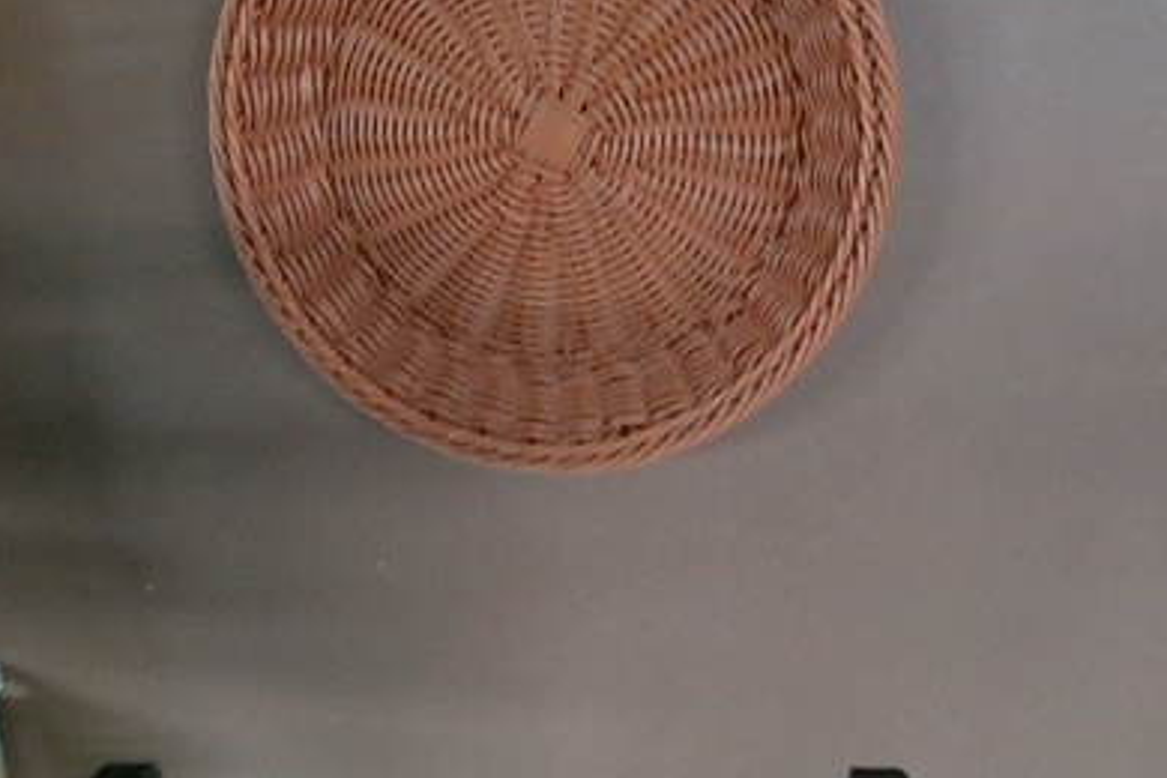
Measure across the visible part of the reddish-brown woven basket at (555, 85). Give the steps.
Actual span ~ 28.9 cm
Edges: (210, 115), (896, 115)
Span in pixels = 896 - 210 = 686 px
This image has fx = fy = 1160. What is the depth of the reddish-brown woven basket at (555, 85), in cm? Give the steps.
Depth = focal length * actual span / span in pixels = 1160 * 28.9 / 686 = 48.9 cm
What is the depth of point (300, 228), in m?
0.535
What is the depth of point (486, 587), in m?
0.624
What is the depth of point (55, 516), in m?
0.634
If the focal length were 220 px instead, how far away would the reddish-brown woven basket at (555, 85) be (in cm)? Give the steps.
Depth = focal length * actual span / span in pixels = 220 * 28.9 / 686 = 9.3 cm
